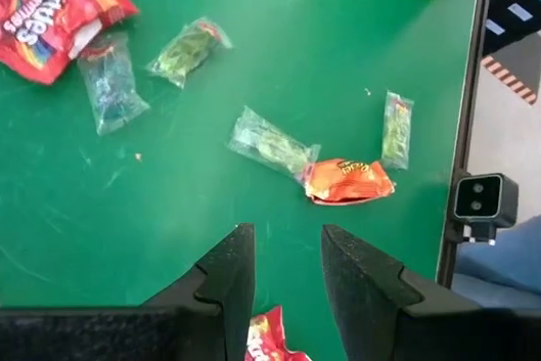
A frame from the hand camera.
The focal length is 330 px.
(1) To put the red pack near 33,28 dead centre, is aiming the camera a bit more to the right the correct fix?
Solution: no
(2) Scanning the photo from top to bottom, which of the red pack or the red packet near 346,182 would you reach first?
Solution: the red pack
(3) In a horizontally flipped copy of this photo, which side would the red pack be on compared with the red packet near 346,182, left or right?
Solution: right
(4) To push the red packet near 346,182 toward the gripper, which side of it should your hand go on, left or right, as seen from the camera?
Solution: right
